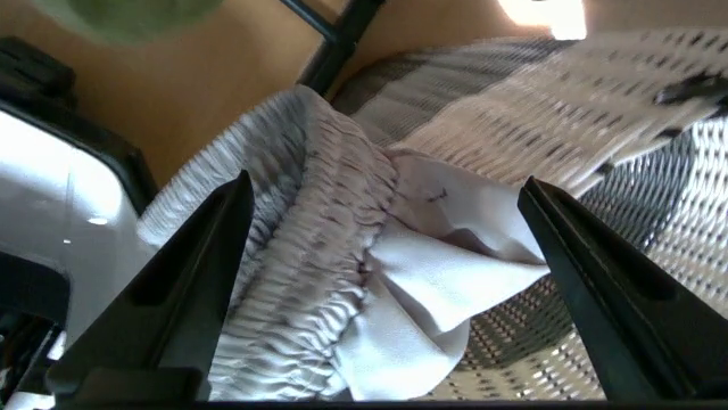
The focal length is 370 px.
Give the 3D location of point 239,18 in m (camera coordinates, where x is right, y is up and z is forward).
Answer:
(-0.157, 0.245, 0.473)

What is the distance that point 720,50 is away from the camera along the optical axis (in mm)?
179

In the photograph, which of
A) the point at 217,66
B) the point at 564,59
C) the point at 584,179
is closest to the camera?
the point at 584,179

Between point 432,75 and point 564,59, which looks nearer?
point 564,59

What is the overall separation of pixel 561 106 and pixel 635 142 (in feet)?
0.209

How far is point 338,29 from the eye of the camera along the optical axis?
19.72 inches

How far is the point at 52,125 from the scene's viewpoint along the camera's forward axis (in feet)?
0.864

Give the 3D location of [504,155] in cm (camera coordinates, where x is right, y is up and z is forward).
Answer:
(8.0, 2.9, 20.3)

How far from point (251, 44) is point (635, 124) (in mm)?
460

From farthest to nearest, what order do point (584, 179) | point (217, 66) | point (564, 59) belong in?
point (217, 66)
point (564, 59)
point (584, 179)

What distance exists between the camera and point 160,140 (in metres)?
0.499

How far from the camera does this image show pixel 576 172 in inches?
6.36

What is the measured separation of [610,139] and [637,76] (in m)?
0.065

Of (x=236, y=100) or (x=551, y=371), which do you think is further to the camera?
(x=236, y=100)

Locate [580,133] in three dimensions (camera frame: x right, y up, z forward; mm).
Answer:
(112, 37, 184)

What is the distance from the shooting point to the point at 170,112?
48.9 centimetres

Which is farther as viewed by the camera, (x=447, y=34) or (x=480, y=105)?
(x=447, y=34)

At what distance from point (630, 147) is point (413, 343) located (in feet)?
0.422

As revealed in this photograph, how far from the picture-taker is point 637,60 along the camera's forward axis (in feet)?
0.697

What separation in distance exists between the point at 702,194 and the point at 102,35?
2.461 ft

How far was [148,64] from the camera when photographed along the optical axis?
460 millimetres

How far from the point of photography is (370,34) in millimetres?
528

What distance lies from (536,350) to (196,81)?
1.766 feet
